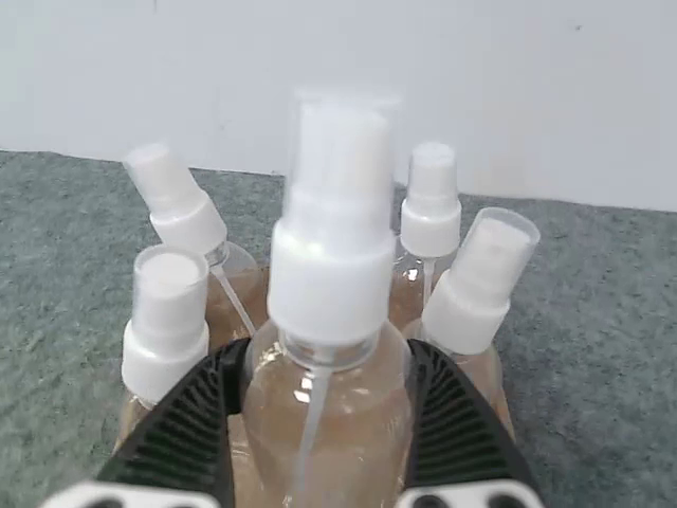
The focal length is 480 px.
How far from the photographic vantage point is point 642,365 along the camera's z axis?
30.1 centimetres

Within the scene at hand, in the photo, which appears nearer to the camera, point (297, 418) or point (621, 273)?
point (297, 418)

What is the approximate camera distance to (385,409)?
111mm

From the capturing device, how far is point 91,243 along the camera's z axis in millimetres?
399

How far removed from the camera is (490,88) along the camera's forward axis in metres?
0.343

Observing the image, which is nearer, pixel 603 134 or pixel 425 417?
pixel 425 417

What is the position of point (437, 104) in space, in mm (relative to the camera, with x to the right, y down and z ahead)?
(67, -113, 357)

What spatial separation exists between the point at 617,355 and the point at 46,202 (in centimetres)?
47.5

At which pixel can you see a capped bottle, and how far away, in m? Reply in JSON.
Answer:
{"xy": [329, 319], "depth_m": 0.096}

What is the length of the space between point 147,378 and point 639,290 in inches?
13.36

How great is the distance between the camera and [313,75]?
356 mm

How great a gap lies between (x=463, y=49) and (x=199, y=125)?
0.717 feet

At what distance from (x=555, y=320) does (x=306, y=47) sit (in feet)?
0.854

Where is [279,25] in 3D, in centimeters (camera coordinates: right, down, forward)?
(-4.8, -16.1, 33.6)

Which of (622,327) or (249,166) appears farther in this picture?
(249,166)

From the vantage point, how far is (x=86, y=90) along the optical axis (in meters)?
0.394

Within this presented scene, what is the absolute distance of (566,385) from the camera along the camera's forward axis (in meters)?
0.292

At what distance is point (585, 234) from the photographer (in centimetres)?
38.4
